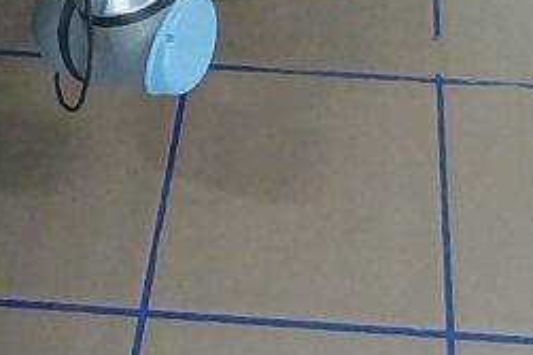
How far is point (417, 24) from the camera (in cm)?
130.2
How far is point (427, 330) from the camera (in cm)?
100.3
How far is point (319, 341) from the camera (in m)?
1.000
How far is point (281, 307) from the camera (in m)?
1.024
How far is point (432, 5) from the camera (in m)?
1.326
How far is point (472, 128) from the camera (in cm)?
118.3
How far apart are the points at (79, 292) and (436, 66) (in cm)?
63.8
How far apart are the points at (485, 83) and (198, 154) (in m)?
0.462
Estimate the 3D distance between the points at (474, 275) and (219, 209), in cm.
36.3
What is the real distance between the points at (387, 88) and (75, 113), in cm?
48.6
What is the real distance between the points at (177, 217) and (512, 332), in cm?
47.5
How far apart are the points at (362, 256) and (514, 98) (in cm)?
36.3
